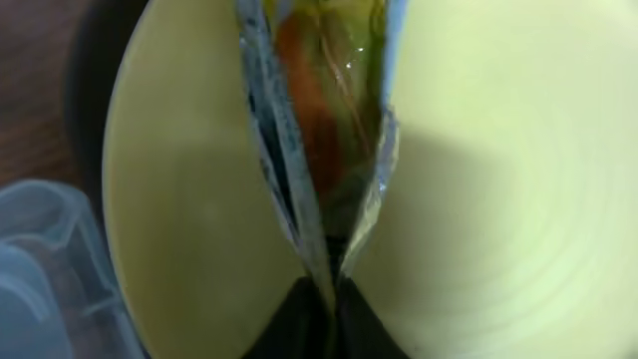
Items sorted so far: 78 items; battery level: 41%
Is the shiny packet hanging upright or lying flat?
Hanging upright
Along the viewing direction, how far away is the point at pixel column 498, row 199? Roughly is fine. Spell it out.
ninety-eight millimetres
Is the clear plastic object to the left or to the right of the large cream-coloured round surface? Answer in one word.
Left
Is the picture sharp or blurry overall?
Blurry and soft
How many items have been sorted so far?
78 items
